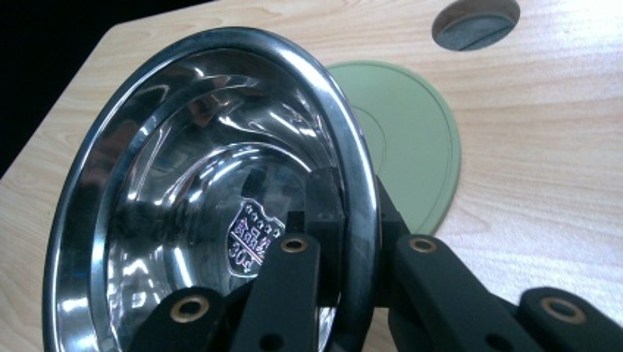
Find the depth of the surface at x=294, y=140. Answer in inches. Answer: 5.1 in
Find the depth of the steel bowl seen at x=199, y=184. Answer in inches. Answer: 6.5 in
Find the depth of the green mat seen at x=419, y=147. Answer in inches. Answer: 6.9 in
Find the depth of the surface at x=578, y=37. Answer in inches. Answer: 6.5 in
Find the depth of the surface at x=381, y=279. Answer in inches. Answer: 2.9 in
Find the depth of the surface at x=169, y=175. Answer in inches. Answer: 6.5 in
